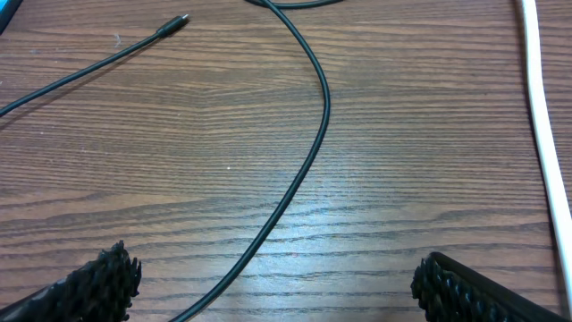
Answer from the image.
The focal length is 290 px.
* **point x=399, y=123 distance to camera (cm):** 21
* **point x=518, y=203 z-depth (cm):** 18
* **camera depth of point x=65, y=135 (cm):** 22
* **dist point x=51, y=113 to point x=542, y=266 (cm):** 36
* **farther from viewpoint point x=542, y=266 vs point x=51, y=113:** point x=51, y=113
